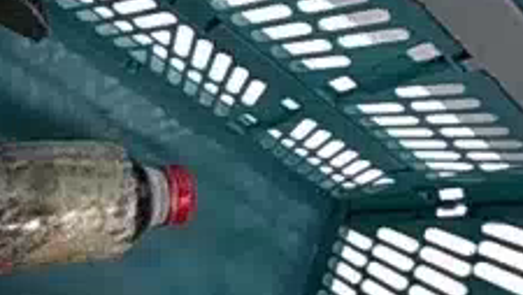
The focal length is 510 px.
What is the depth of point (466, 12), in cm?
19.6
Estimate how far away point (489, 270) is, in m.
0.292
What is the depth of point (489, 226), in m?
0.312
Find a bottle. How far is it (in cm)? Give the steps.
Position in the image: (63, 207)
Opposite edges: (64, 141), (69, 262)
Size in pixels = sqrt((69 - 64)**2 + (262 - 141)**2) = 121 px
Real size ~ 6.1 cm
Depth = focal length * real size / size in pixels = 510 * 6.1 / 121 = 25.7 cm
